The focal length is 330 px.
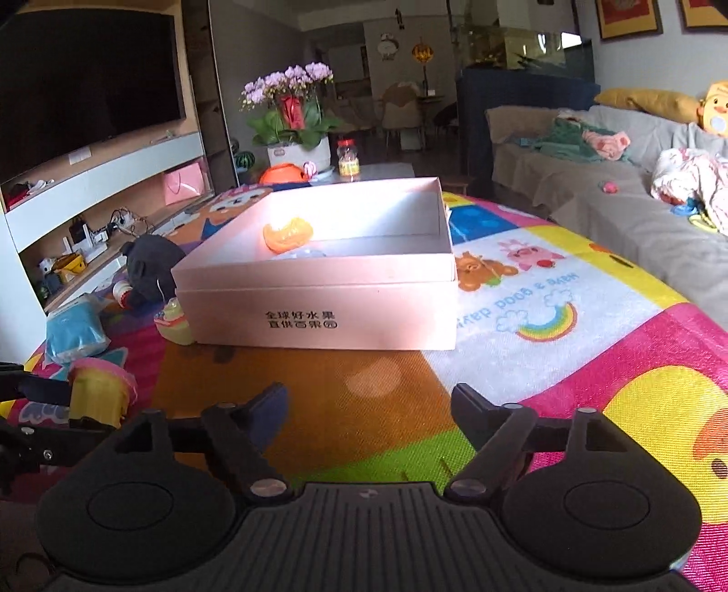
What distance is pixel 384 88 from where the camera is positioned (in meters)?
4.59

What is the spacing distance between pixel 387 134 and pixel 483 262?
4.07 metres

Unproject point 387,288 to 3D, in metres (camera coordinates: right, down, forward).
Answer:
(0.011, -0.010, 0.195)

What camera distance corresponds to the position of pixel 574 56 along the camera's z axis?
59.81 inches

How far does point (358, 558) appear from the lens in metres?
0.04

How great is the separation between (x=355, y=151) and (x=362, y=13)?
474.5cm

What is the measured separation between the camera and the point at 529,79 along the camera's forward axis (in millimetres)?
1568

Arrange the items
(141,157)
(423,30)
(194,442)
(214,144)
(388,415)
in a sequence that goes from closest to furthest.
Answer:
(194,442) → (388,415) → (141,157) → (214,144) → (423,30)

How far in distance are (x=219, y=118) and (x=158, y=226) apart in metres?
1.26

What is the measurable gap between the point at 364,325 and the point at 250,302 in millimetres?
76

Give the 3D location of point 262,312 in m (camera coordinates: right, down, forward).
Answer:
(-0.070, 0.004, 0.217)

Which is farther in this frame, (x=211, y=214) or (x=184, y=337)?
(x=211, y=214)

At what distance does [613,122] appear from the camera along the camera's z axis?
47.89 inches

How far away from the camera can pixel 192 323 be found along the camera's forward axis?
23.5 cm

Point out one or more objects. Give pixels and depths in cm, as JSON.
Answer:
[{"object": "grey sofa", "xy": [614, 205], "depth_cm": 68.0}, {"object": "orange toy", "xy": [288, 235], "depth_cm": 36.3}]

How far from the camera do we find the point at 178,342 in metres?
0.25

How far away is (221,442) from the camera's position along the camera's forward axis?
0.229 ft

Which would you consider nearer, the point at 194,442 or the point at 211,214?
the point at 194,442
